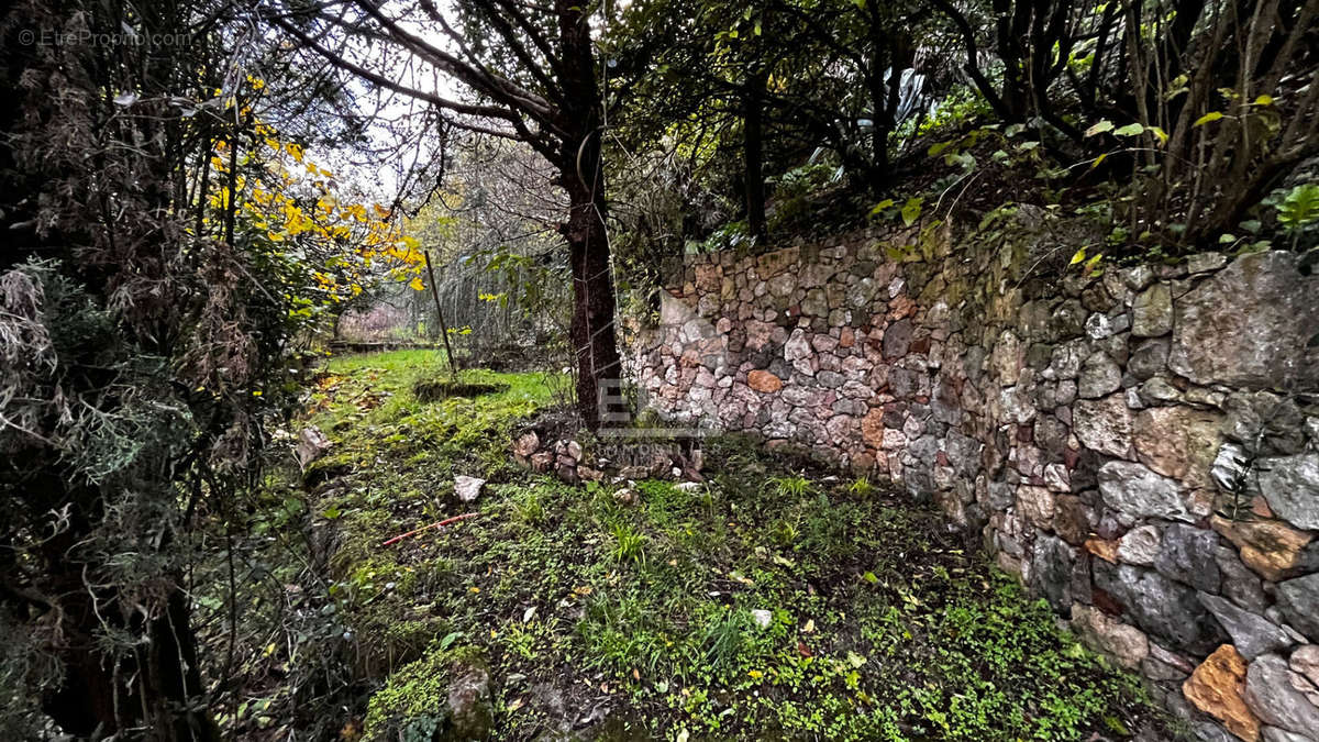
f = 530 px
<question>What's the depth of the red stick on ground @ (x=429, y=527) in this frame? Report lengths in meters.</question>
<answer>2.30m</answer>
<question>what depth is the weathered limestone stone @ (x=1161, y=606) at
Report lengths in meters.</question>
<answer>1.40m</answer>
